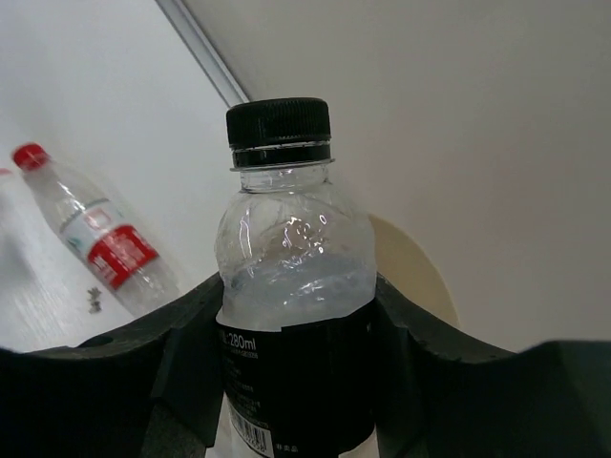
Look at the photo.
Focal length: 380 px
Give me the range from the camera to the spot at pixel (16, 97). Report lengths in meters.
The camera is 0.466 m from the spot at pixel (16, 97).
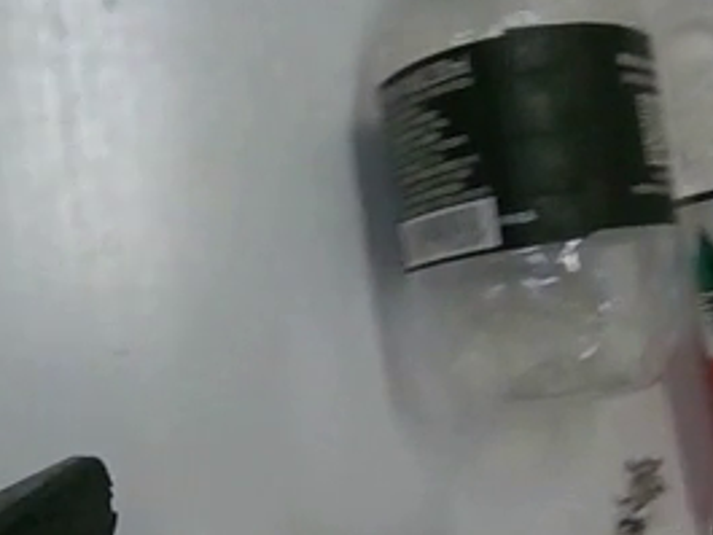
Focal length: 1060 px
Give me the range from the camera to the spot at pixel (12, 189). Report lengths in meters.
The camera is 0.238 m from the spot at pixel (12, 189).
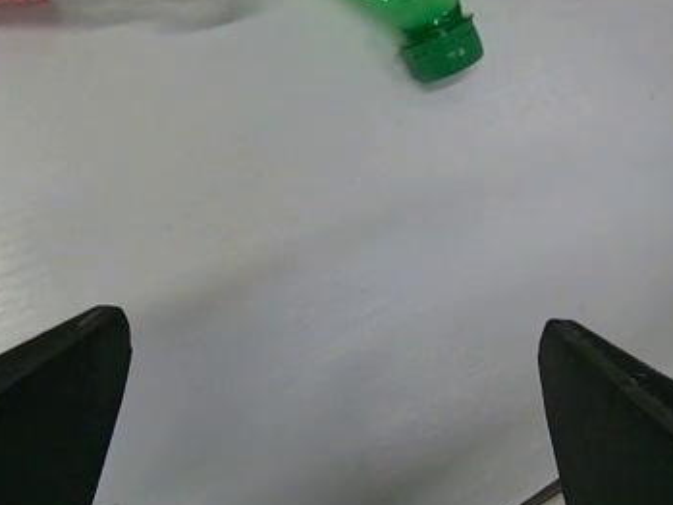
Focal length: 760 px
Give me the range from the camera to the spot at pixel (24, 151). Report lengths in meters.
The camera is 0.263 m from the spot at pixel (24, 151).
